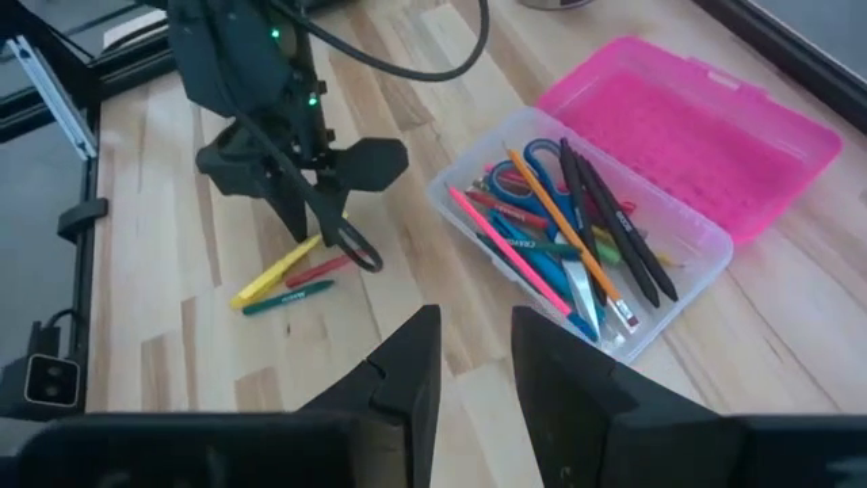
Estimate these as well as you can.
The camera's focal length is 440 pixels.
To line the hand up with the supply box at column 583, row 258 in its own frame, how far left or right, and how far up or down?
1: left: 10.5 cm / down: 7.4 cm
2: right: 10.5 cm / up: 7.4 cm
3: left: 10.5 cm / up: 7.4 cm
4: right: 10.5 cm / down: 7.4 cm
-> 4: right: 10.5 cm / down: 7.4 cm
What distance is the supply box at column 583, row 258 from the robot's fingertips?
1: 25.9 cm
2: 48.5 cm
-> 1: 25.9 cm
